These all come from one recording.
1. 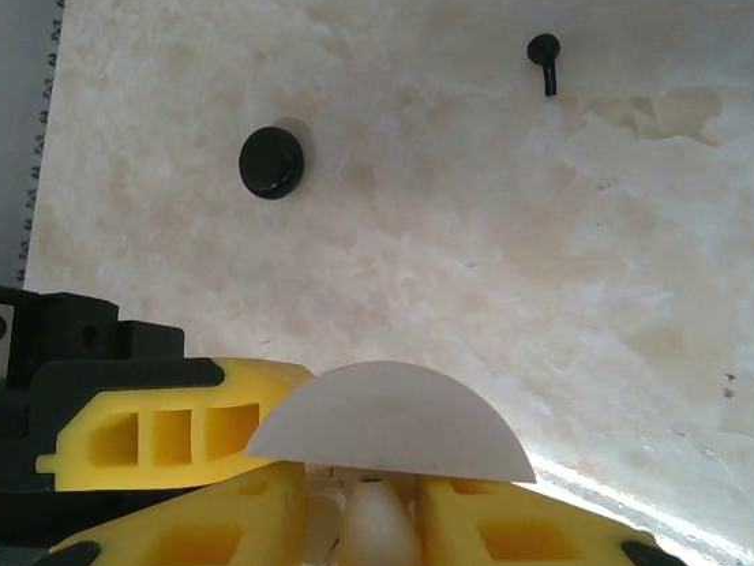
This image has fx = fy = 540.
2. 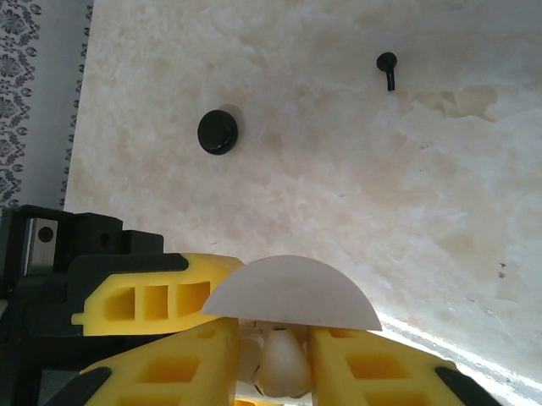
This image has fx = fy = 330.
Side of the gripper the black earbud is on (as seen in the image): right
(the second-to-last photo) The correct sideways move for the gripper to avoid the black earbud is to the left.
